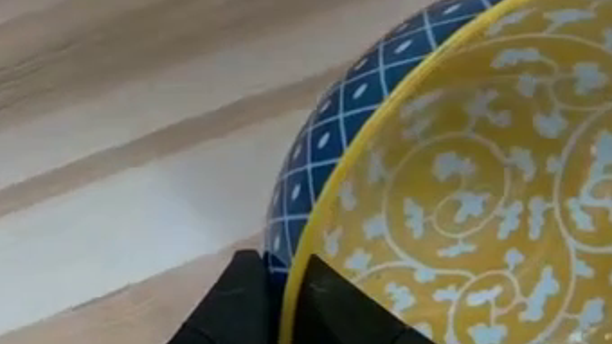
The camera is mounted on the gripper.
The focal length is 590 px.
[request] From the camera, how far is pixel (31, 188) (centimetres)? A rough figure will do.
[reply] About 16 cm from the camera.
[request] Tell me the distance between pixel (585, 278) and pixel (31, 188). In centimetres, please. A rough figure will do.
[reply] Around 15 cm, point to point.
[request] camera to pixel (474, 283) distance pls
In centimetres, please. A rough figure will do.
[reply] Its depth is about 14 cm.
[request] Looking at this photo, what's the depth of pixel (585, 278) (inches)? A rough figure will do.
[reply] 6 in or so.
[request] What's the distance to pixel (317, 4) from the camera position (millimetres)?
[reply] The depth is 179 mm.
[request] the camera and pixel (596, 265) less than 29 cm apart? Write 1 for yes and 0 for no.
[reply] 1
